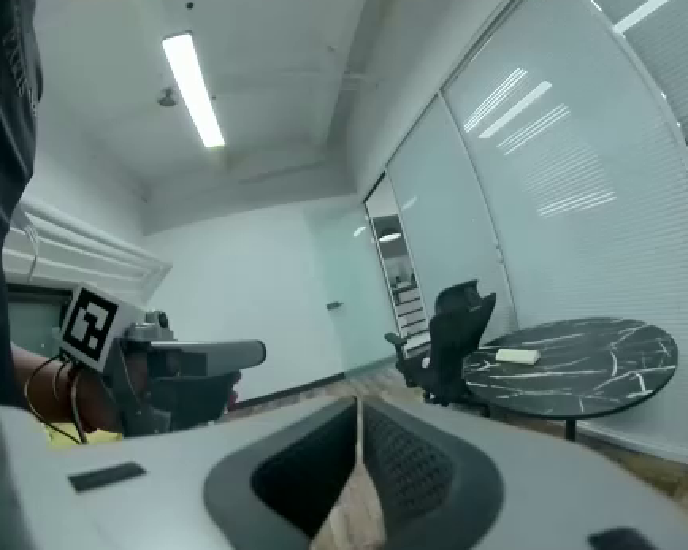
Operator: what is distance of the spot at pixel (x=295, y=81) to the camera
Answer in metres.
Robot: approx. 2.27 m
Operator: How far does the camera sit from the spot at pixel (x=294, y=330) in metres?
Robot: approx. 2.88 m
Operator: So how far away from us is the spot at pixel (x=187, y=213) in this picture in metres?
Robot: approx. 2.91 m
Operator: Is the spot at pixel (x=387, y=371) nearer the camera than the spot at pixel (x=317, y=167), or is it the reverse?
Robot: the spot at pixel (x=387, y=371)
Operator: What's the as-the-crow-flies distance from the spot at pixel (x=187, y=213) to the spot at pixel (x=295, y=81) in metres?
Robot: approx. 2.16 m
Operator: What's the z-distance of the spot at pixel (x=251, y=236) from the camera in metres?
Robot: approx. 3.02 m
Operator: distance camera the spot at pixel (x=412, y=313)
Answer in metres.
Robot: approx. 3.16 m
